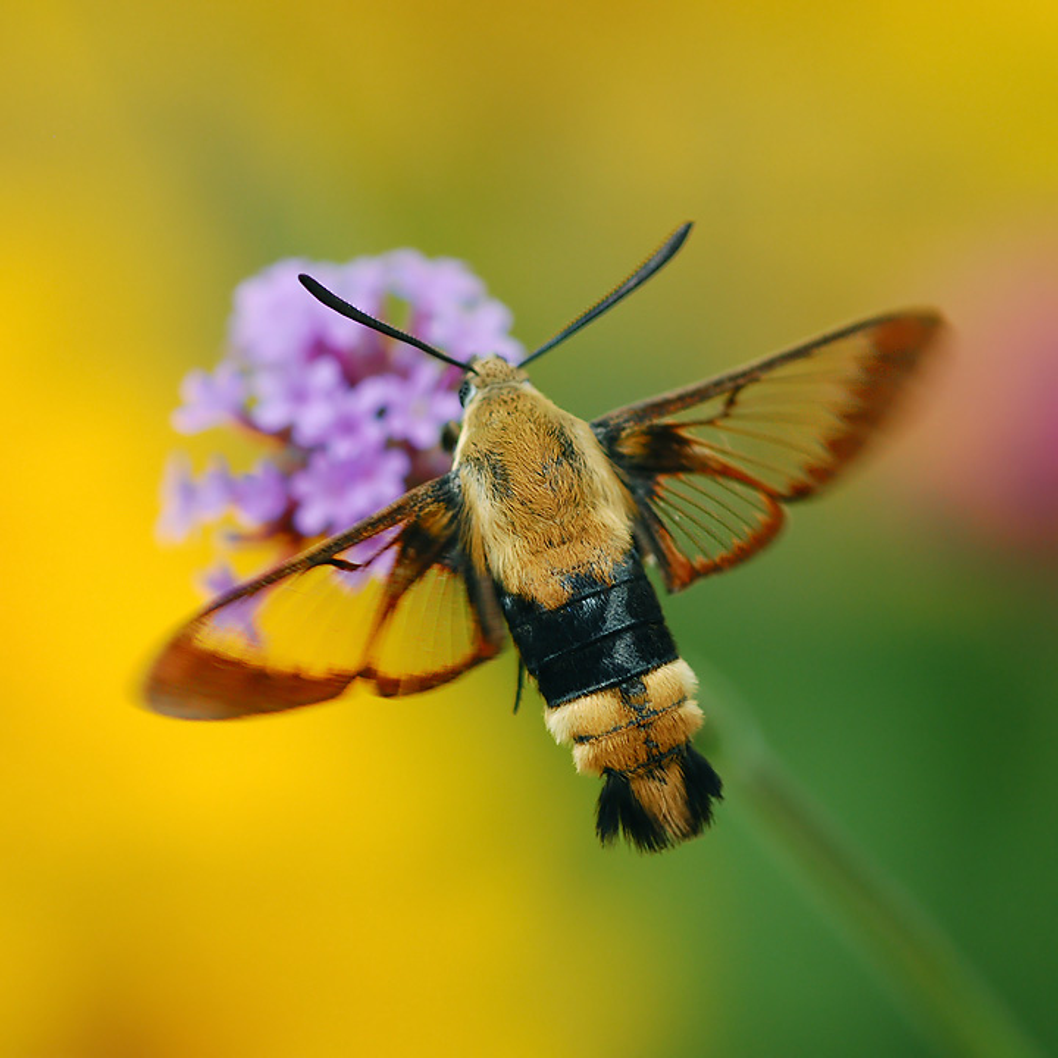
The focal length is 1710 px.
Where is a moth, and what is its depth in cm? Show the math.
Position in the image: (557, 554)
Edges: (163, 713), (933, 343)
Apparent span = √((933 − 163)² + (713 − 343)²) = 854 px
Physical span ≈ 4.1 cm
Distance from the camera = focal length × physical span / apparent span = 1710 × 4.1 / 854 = 8.2 cm
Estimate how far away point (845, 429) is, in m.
0.087
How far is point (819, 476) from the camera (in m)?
0.088
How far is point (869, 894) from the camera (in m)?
0.094
